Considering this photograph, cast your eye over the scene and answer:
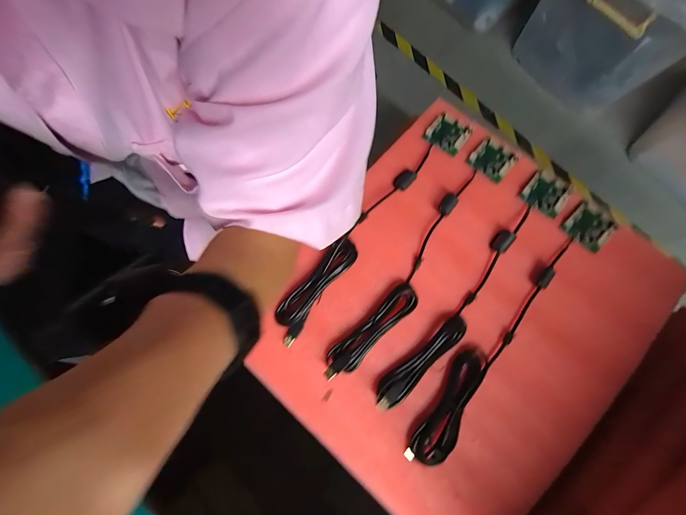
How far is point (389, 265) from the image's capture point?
0.404 metres

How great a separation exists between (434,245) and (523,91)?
1045mm

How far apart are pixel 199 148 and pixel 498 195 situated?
1.316 ft

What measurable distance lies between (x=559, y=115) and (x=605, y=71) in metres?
0.162

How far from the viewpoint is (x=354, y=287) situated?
40.4cm

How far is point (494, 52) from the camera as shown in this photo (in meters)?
1.093

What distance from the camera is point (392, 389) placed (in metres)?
0.366

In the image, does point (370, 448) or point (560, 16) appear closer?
point (370, 448)

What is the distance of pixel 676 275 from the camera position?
1.307ft

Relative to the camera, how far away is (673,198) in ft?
3.236

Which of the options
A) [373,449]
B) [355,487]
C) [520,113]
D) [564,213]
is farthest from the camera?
[520,113]

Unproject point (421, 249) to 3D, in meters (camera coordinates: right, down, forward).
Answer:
(0.111, -0.012, 0.408)

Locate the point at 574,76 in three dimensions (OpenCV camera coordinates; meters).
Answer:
(0.745, -0.584, 0.937)

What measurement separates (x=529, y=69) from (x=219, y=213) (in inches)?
51.26

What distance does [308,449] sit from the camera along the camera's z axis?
2.991 feet

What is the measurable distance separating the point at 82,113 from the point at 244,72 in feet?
0.462

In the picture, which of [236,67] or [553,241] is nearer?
[236,67]

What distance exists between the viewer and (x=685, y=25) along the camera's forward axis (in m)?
0.713

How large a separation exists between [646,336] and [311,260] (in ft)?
1.459

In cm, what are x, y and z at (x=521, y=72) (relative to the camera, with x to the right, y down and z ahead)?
(65.3, -67.7, 106.4)

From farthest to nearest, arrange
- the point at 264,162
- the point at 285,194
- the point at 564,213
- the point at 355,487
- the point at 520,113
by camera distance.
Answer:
the point at 520,113 > the point at 355,487 > the point at 564,213 > the point at 285,194 > the point at 264,162

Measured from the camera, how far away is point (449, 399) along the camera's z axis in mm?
364
